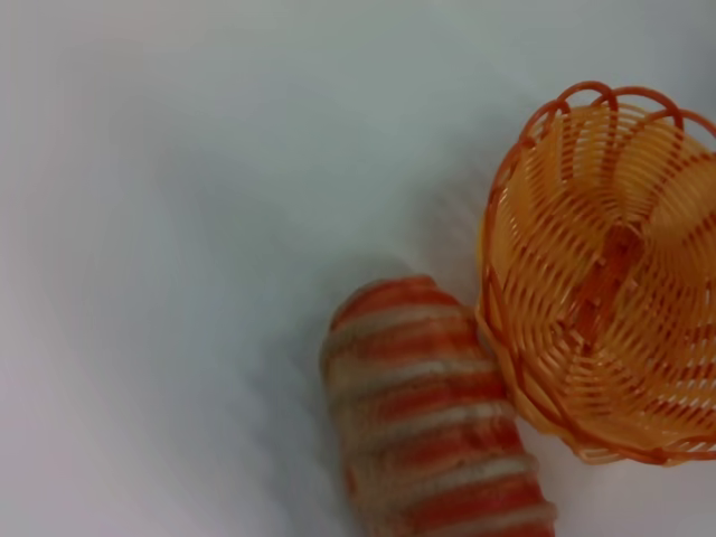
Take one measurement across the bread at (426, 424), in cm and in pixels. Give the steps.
Actual size ≈ 5.9 cm
Opposite edges: (340, 459), (505, 393)
Size in the image = √((505 − 340)² + (459 − 393)²) = 178 px
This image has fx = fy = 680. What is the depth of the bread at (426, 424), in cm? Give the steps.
Distance = focal length × actual size / size in the image = 680 × 5.9 / 178 = 22.5 cm
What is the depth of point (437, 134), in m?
0.32
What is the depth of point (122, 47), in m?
0.29
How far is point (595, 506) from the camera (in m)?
0.25
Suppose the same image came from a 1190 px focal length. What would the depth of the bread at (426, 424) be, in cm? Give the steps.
Distance = focal length × actual size / size in the image = 1190 × 5.9 / 178 = 39.4 cm
